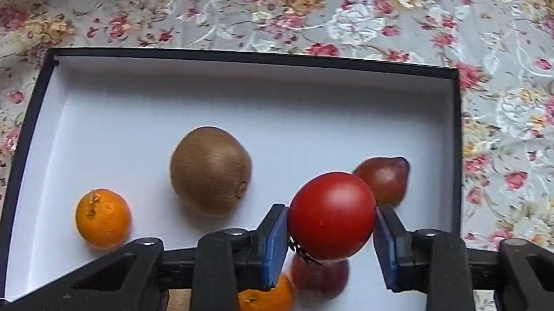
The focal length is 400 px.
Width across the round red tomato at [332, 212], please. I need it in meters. Roughly 0.033 m
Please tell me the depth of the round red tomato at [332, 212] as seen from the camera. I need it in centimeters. Roughly 13.7 cm
